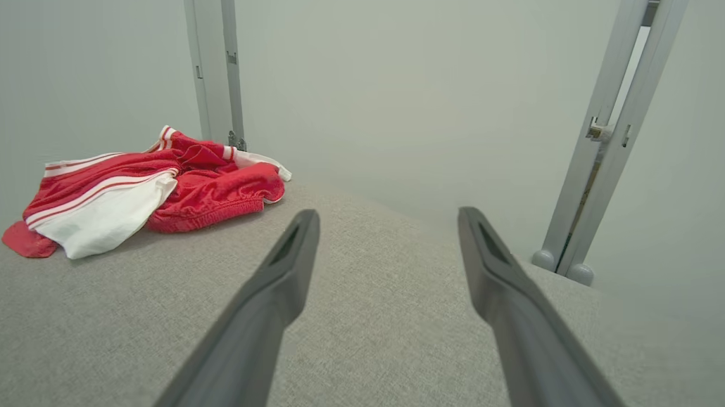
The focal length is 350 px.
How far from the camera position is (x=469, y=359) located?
0.265 metres

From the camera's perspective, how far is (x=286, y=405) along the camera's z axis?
0.756 ft

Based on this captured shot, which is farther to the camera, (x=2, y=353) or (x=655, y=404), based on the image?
(x=2, y=353)

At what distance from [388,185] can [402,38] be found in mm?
338

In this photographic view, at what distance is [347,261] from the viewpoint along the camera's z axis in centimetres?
36.9

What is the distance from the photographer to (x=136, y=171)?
0.429m

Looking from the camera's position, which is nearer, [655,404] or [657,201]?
[655,404]

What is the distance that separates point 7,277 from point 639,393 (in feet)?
1.841

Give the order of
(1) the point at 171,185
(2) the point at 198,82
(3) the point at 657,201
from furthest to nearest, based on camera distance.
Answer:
(2) the point at 198,82, (3) the point at 657,201, (1) the point at 171,185

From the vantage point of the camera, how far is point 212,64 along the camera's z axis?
3.505 ft

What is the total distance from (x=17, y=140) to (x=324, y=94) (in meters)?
0.685

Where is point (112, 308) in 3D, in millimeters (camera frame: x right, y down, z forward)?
(-213, 90, 303)

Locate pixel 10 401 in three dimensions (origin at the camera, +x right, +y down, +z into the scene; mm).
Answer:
(-236, 134, 232)

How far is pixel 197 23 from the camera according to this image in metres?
1.006

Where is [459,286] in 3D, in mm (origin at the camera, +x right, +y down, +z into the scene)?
(96, 82, 345)

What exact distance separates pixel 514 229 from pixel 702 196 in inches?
11.54

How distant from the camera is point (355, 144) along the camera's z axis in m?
0.892

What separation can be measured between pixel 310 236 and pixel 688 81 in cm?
63.0

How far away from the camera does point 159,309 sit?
30.3 centimetres

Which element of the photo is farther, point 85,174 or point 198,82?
point 198,82

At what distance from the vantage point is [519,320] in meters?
0.071

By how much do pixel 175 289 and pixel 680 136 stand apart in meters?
0.687

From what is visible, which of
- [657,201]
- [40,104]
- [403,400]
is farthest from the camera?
[40,104]
